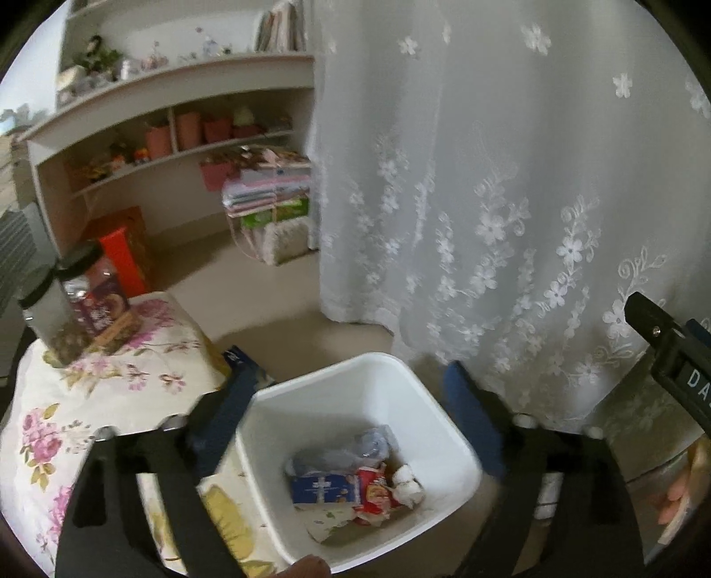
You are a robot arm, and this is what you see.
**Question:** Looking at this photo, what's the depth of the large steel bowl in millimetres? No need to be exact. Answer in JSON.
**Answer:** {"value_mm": null}

**Question:** Looking at this photo, is the spot at [376, 336] or the spot at [271, 131] farther from where the picture was taken? Answer in JSON.
**Answer:** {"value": "spot at [271, 131]"}

**Question:** Point to the white trash bin. Answer in JSON.
**Answer:** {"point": [310, 399]}

**Question:** At which pixel can you see a blue packet, and how far away, in millimetres? Answer in JSON.
**Answer:** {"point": [322, 486], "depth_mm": 350}

**Question:** Find the red wrapper. Give the pixel, then the depth in millimetres. Answer in JSON.
**Answer:** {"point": [375, 489], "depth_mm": 344}

